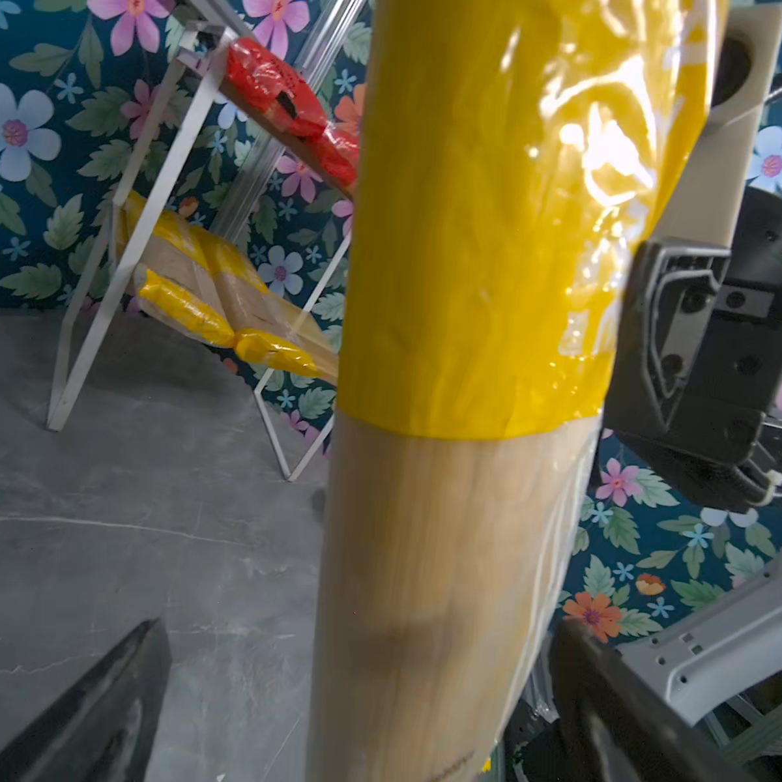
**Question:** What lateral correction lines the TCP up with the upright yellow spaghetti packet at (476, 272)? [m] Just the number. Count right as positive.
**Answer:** +0.017

